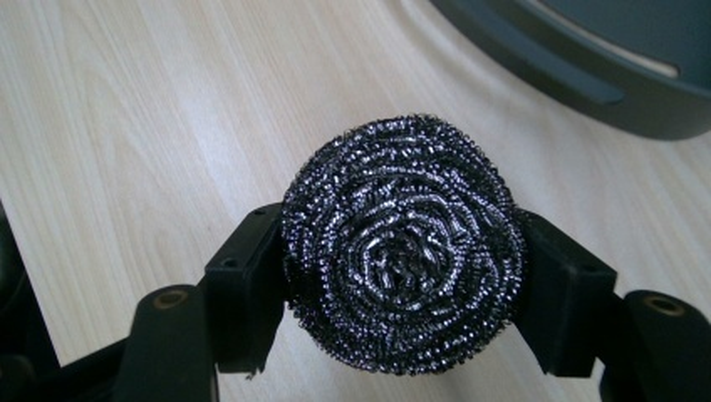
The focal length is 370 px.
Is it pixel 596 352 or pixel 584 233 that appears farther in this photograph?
pixel 584 233

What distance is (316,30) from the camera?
0.18 metres

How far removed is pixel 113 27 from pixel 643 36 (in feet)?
0.84

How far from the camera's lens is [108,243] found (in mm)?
178

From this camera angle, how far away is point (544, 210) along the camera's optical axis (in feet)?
0.52

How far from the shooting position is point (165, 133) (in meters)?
0.18

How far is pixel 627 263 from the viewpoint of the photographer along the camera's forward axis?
0.15 metres

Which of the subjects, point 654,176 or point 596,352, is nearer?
point 596,352

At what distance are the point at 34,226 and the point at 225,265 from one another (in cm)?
18.0

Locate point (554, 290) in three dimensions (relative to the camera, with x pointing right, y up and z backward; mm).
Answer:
(38, -17, -69)

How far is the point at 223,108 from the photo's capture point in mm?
179

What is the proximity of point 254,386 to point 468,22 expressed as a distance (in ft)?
0.62

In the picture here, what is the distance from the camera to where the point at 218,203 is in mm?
175

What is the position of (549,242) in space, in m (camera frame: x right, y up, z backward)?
(0.040, -0.009, -0.074)

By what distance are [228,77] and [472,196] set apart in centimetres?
15.5

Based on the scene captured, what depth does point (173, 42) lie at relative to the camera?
18.5cm

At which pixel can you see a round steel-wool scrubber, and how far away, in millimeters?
[403,243], 63 millimeters
